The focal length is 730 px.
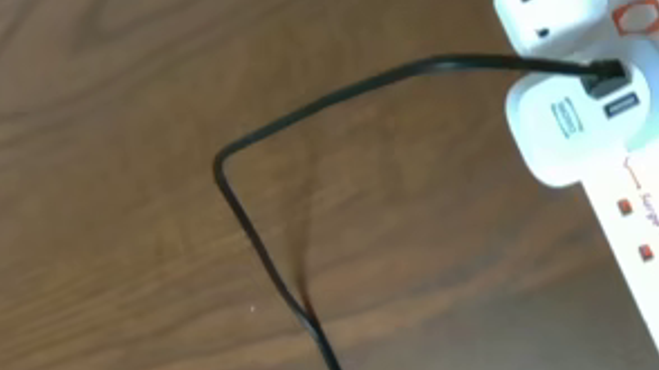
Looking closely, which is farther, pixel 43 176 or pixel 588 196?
pixel 43 176

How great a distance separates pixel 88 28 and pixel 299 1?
0.487 ft

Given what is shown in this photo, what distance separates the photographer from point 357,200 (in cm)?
40.3

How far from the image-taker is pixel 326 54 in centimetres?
41.1

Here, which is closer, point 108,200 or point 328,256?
point 328,256

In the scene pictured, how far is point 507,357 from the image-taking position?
367 mm

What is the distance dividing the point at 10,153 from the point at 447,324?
0.317 metres

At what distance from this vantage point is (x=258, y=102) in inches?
16.87

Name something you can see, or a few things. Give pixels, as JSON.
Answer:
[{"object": "cable", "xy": [328, 353]}]

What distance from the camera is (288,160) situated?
0.421m

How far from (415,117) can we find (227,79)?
0.118 meters

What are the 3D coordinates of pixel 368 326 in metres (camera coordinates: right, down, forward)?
(0.022, 0.078, 0.399)

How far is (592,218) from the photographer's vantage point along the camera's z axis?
35.2 cm

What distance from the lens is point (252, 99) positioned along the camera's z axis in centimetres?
43.1

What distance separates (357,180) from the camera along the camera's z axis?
0.403 meters

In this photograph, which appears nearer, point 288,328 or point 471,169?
point 471,169

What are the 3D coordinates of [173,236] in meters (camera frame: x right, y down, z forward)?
(-0.094, 0.032, 0.452)

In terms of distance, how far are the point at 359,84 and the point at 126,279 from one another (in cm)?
19.5
